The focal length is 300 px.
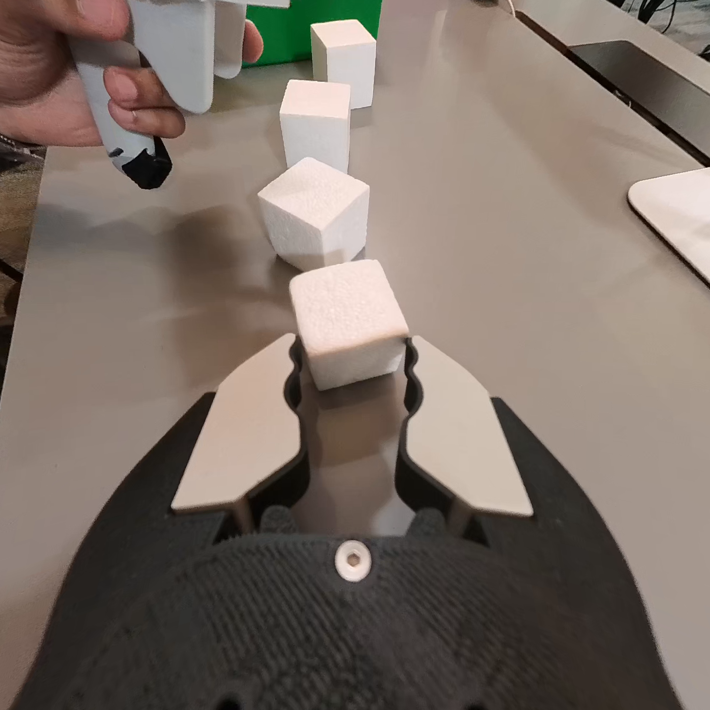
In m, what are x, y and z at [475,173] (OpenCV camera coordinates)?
(0.110, -0.165, 0.271)

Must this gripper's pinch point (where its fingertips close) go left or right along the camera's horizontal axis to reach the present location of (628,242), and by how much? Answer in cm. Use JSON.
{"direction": "right", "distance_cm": 21.9}

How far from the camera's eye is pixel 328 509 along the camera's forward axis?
150 millimetres

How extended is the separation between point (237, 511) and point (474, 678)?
47 millimetres

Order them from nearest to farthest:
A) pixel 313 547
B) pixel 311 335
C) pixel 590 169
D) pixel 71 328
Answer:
pixel 313 547 < pixel 311 335 < pixel 71 328 < pixel 590 169

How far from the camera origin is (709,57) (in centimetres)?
170.1

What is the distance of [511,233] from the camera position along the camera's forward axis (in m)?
0.239

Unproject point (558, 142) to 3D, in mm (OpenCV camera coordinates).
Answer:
(202, -210, 295)

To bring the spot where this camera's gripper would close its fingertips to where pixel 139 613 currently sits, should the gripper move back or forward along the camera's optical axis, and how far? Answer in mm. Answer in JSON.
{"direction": "back", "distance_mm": 102}

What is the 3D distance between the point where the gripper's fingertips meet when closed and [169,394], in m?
0.115

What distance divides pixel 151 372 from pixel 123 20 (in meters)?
0.163

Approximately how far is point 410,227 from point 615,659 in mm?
244

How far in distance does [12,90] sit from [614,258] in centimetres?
39.0

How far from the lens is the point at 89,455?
0.157m

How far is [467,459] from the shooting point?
2.88 inches

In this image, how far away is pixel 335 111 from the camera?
0.712 ft

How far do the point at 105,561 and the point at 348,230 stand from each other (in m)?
0.185

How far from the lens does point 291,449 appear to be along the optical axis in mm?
75

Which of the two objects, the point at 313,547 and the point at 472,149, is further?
the point at 472,149

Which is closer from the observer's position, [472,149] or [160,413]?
[160,413]

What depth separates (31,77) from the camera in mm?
152

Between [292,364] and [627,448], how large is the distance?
0.193 metres

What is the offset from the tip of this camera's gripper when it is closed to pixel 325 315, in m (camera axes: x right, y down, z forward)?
(-0.014, -0.011, -0.005)

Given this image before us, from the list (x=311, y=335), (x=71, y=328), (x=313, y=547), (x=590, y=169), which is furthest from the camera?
(x=590, y=169)

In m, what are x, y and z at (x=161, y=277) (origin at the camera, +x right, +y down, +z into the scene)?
(-0.136, -0.054, 0.209)

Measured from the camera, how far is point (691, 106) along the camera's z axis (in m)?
0.332
